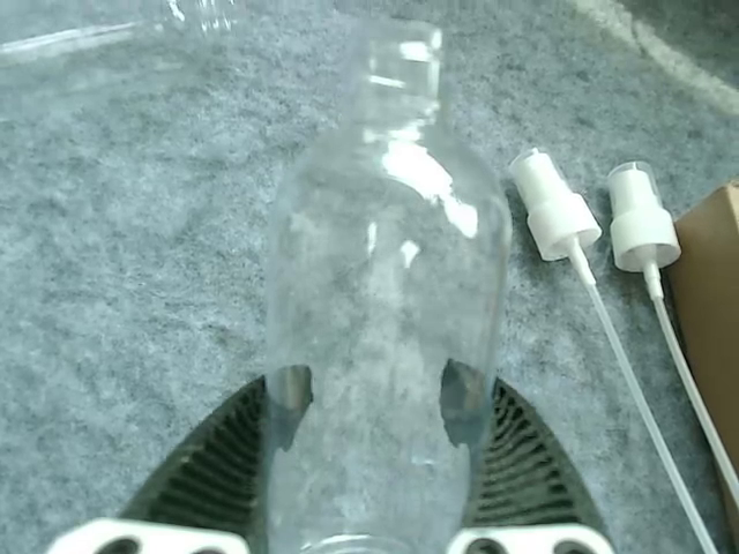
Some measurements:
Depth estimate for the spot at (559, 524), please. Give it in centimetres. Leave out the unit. 9.0
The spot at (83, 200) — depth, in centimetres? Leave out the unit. 18.7
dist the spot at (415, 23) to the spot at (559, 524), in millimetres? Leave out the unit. 224
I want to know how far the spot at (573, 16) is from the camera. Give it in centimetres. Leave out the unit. 26.2
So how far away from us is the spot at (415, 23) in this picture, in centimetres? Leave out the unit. 24.4
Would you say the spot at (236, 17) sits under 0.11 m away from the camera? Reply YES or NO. NO
